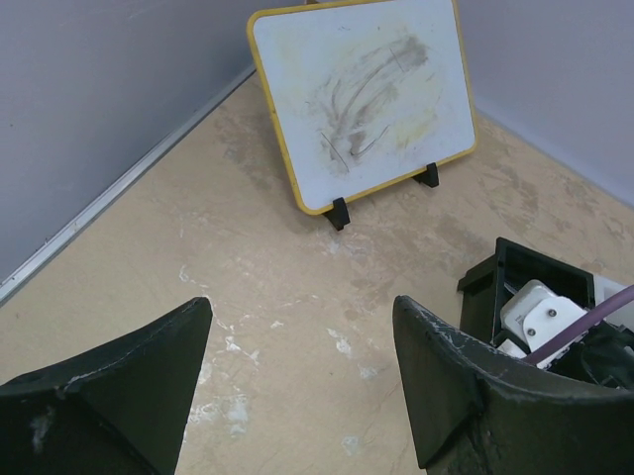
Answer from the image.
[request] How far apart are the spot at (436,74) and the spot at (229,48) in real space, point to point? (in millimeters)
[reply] around 269 millimeters
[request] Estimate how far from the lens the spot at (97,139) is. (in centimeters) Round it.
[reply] around 37 centimeters
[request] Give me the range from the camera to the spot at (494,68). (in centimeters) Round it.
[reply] around 58 centimeters
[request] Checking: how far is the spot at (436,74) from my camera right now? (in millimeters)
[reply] around 495 millimeters
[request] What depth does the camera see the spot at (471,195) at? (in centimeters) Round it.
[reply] around 54 centimeters
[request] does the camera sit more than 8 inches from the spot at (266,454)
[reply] yes
